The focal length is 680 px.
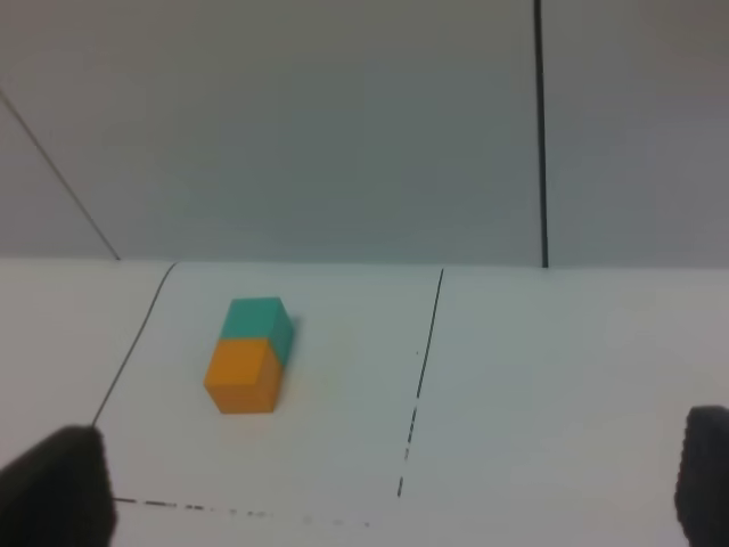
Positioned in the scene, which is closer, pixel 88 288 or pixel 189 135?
pixel 189 135

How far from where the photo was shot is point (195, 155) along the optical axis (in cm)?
56.8

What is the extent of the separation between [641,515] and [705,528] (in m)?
0.340

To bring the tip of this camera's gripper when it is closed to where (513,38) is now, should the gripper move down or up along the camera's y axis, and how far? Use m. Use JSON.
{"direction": "up", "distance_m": 0.182}

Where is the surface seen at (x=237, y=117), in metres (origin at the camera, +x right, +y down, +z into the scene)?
(-0.096, -0.123, 0.531)

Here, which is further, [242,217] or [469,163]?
[242,217]

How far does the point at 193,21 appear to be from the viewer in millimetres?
479

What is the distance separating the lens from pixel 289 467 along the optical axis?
482 mm

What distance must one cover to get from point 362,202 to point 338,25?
151mm

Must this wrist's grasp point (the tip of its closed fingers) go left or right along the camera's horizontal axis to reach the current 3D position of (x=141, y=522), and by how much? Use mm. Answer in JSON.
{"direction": "left", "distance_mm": 155}

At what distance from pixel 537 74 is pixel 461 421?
0.240 metres

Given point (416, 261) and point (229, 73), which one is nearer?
point (229, 73)

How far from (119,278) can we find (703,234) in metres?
0.515

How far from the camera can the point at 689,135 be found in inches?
18.16

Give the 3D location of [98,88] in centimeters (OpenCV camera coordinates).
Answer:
(-20.5, -14.8, 54.0)

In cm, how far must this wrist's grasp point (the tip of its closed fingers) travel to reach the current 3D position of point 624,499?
35.8

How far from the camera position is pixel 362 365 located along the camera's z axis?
0.539 metres

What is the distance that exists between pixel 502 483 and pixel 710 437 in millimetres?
356

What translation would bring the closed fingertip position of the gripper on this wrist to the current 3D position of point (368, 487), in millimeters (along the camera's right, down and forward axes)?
(0, 109, 341)

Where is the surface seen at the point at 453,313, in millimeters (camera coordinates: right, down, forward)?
(75, 29, 562)

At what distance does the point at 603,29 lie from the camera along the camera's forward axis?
420 mm

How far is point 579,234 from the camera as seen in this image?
54.3cm

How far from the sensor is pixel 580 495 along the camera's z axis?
0.432 m

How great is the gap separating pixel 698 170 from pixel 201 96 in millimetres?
364

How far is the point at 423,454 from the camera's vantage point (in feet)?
1.546
